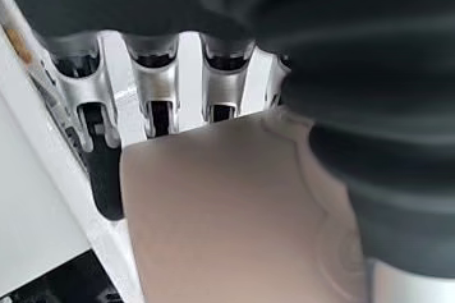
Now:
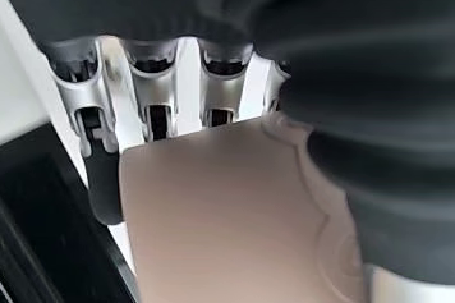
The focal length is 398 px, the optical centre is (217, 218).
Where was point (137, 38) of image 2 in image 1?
on the gripper
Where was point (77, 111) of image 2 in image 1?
on the gripper
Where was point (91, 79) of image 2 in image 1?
on the gripper
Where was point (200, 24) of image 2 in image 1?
on the gripper
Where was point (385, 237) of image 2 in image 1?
on the gripper
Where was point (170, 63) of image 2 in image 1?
on the gripper
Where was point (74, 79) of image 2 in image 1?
on the gripper
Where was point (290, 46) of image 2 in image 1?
on the gripper
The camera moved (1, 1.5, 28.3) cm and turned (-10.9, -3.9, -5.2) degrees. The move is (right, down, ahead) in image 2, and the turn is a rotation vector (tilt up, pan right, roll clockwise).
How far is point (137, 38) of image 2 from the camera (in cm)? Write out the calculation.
Same point in image 1: it moves with the camera, so can't triangulate
Depth by eye: about 8.2 cm
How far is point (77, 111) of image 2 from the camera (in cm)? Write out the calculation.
Same point in image 1: it moves with the camera, so can't triangulate
Depth by eye: about 12.3 cm
